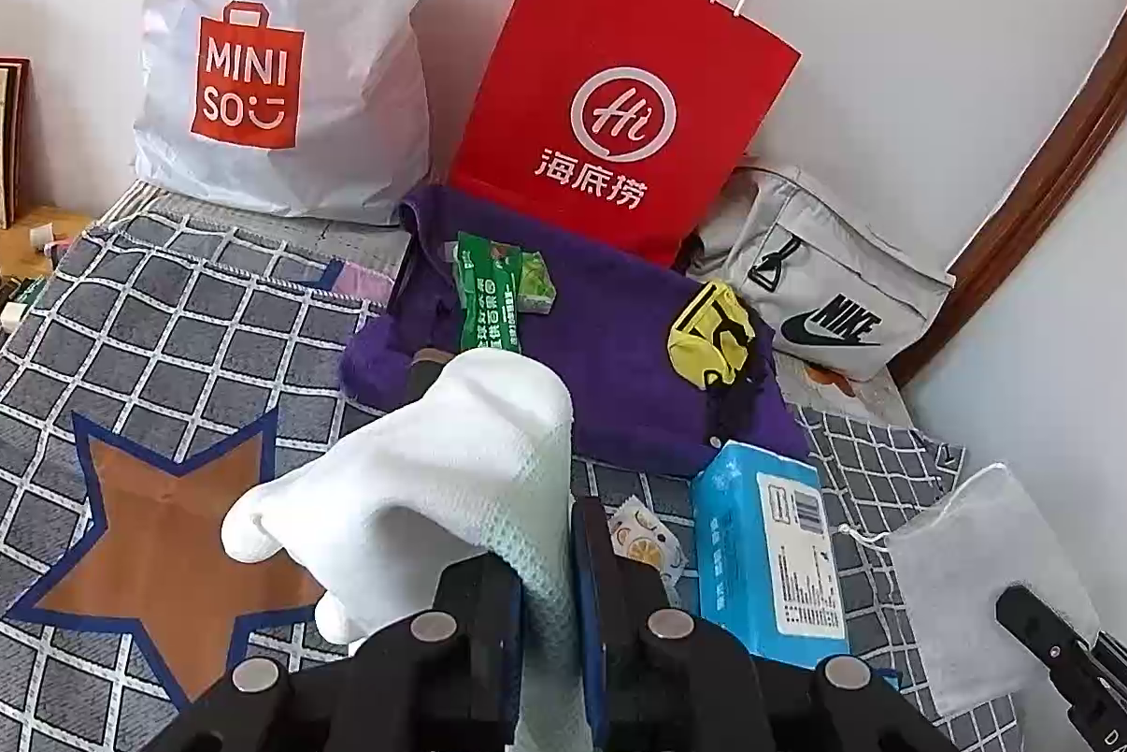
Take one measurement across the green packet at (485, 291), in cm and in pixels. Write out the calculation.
Real size ~ 4.4 cm
Opposite edges: (458, 291), (517, 292)
Size in the image = sqrt((517 - 458)**2 + (292 - 291)**2) = 59 px
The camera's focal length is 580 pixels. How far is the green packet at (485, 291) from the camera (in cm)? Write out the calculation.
Depth = focal length * real size / size in the image = 580 * 4.4 / 59 = 43.3 cm
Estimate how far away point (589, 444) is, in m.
0.377
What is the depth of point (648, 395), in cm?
45.6
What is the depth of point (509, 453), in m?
0.097
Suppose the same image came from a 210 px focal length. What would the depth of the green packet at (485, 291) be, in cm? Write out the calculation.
Depth = focal length * real size / size in the image = 210 * 4.4 / 59 = 15.7 cm
